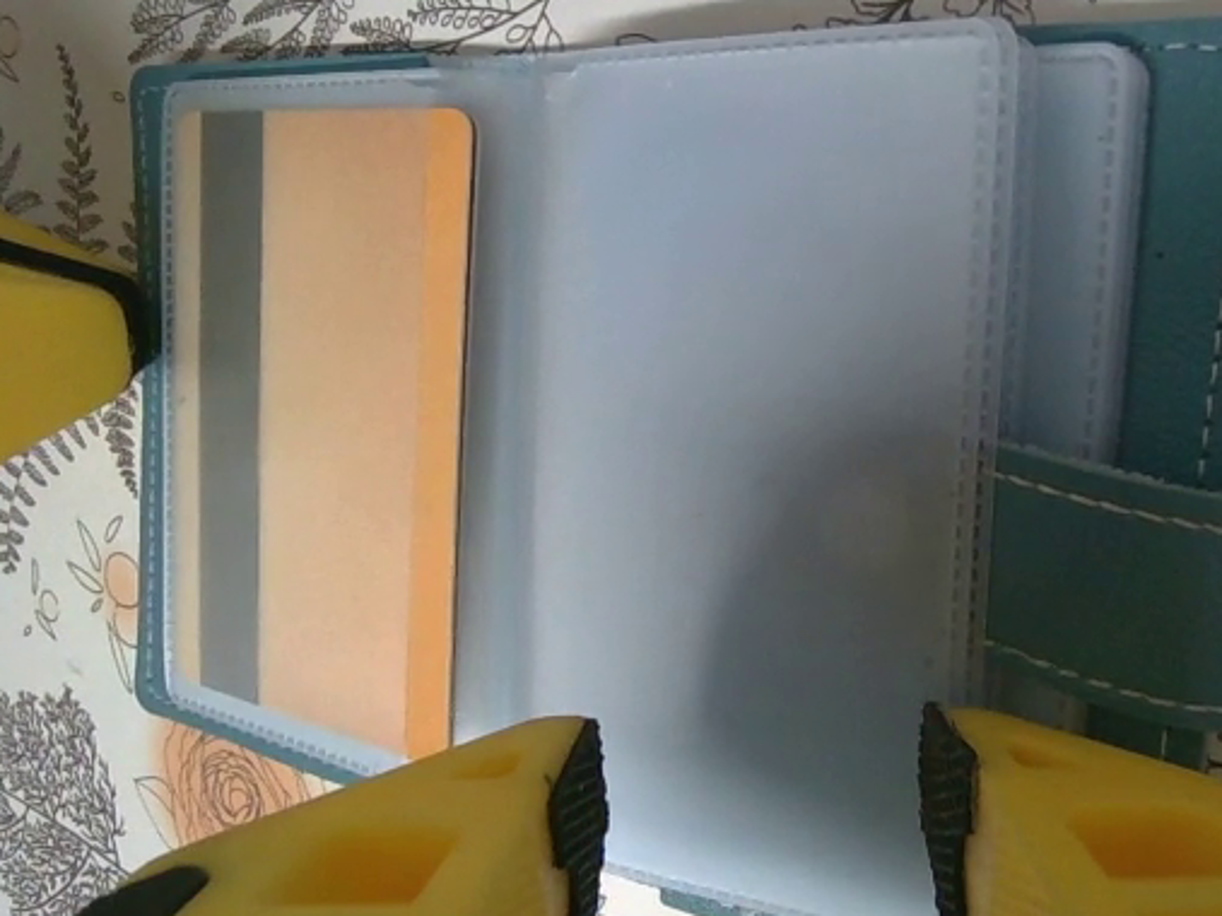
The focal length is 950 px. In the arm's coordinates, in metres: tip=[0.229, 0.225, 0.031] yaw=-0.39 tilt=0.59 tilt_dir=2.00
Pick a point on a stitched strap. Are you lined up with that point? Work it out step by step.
Stitched strap: at (1134, 584)
Spot straight below the gripper: (794, 728)
Offset right in the image ≈ 0.033 m
Offset up in the image ≈ 0.019 m
Image right, in the arm's axes = (cos(yaw), sin(yaw)) = (cos(-0.39), sin(-0.39)) = (0.925, -0.380)
Image up, in the arm's axes = (-sin(yaw), cos(yaw)) = (0.380, 0.925)
Move = offset right × image right + offset up × image up = 0.033 × (0.925, -0.380) + 0.019 × (0.380, 0.925) = (0.038, 0.005) m
New position = tip + move = (0.229, 0.225) + (0.038, 0.005) = (0.267, 0.230) m
Length of the move = √(0.038² + 0.005²) = 0.038 m
Lined up (within 0.02 m)? 0.038 ≥ 0.02, so no
